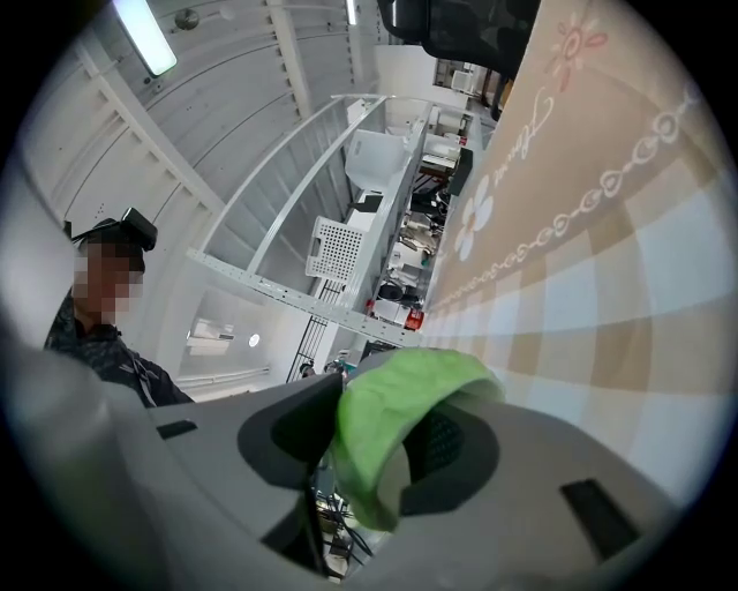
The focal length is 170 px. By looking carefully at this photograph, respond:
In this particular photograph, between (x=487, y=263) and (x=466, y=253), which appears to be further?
(x=466, y=253)

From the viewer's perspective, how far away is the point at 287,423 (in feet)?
0.178

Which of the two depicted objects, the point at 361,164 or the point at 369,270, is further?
the point at 361,164

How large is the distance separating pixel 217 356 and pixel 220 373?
638mm

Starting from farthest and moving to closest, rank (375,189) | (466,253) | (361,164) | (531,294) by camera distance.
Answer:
(375,189) > (361,164) > (466,253) > (531,294)

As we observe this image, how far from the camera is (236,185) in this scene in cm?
151.6

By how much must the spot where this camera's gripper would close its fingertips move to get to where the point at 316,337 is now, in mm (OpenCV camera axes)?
(-2174, 1795, 6618)

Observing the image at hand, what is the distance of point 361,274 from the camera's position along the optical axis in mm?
582

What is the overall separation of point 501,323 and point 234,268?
85.3cm

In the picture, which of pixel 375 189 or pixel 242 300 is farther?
pixel 242 300

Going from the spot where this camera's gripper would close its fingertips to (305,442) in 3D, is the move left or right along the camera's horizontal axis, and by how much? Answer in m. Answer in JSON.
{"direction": "left", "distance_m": 0.023}

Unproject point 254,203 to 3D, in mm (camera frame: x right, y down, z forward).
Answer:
(-738, -559, 914)

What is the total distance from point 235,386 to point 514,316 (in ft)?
23.622

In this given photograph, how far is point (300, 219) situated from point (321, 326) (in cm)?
651.6

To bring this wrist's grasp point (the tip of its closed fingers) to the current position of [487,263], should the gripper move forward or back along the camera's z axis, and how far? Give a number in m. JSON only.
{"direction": "forward", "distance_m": 0.102}

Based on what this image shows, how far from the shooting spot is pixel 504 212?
0.182 m

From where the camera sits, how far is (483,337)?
16.7 centimetres

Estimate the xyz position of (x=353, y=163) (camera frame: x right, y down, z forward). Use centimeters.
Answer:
(-8.3, -62.6, 73.3)

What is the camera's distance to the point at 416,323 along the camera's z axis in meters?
0.765

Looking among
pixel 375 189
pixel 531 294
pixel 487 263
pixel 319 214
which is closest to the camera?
pixel 531 294

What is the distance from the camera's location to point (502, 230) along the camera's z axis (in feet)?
0.597

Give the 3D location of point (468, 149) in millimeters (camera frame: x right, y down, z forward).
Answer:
(626, -909, 836)

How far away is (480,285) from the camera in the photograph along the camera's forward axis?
0.214 metres

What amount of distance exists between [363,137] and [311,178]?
326 millimetres

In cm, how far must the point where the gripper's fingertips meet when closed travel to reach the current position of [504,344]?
12.8

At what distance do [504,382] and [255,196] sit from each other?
52.46 inches

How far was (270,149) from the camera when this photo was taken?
168.9 centimetres
